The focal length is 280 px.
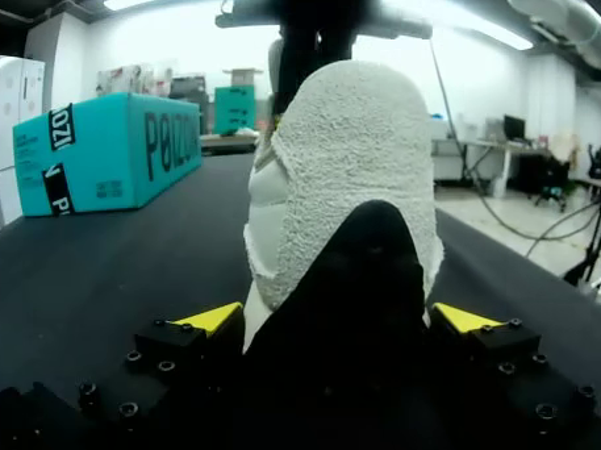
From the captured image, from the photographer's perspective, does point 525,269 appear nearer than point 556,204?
Yes

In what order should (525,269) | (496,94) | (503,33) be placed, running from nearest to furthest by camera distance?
(525,269) → (503,33) → (496,94)

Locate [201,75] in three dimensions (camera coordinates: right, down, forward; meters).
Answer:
(-1.054, -1.474, 2.409)

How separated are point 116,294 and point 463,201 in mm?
3433

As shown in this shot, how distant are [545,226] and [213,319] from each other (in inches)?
125.66

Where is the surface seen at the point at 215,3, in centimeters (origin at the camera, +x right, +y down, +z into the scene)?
(-111.8, -252.2, 237.2)

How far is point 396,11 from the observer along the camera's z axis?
0.406 feet

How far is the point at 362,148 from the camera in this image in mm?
80

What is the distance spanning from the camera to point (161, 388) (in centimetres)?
5.3

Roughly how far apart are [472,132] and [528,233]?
1592 mm

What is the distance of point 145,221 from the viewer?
29.7 cm

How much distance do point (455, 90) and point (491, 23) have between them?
117.0 cm

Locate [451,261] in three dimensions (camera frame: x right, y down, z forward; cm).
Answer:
(11.7, 3.0, 19.4)

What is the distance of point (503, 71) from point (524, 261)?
4683mm

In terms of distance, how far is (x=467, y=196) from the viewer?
10.156 feet

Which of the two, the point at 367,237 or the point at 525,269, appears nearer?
the point at 367,237

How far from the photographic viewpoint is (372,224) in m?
0.08

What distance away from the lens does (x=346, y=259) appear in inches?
3.01

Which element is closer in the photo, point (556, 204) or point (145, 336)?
point (145, 336)

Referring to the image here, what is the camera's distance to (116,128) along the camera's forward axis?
292 mm

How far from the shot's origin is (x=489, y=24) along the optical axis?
91.19 inches

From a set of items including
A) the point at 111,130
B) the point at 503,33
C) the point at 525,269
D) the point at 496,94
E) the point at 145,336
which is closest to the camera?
the point at 145,336

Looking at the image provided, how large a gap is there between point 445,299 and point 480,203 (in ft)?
11.12
